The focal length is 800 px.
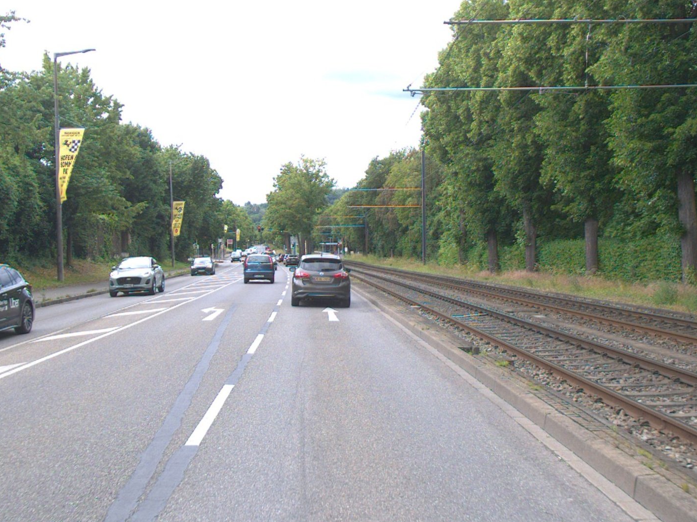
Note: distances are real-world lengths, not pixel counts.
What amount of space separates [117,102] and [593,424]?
47.3 m

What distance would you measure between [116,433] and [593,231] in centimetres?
2939

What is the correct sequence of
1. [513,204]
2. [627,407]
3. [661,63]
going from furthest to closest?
[513,204]
[661,63]
[627,407]

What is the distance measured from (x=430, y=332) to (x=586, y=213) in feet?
67.7

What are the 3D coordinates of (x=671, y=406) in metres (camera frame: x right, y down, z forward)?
(3.68, 1.58, 9.16)

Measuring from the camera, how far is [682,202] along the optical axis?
25.4 m

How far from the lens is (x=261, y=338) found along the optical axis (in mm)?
14384

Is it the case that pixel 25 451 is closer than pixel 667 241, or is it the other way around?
pixel 25 451

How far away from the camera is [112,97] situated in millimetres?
49120

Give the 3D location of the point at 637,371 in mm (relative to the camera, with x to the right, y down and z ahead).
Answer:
(4159, 1519, 11532)

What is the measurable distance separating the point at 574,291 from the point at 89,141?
30.9 meters

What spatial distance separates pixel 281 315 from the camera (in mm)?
20277

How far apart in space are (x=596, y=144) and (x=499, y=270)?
1710 cm

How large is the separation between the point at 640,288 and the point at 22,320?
18.9 m

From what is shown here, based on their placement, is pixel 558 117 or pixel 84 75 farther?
pixel 84 75

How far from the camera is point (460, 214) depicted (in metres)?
57.6

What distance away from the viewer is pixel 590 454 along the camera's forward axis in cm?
613

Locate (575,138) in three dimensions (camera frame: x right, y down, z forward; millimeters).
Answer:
(9295, -4759, 32705)

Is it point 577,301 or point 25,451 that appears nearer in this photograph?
point 25,451

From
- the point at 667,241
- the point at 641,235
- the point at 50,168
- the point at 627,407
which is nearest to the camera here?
the point at 627,407

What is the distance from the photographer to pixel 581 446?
637 centimetres

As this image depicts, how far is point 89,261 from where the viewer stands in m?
54.8

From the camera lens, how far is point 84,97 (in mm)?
46954
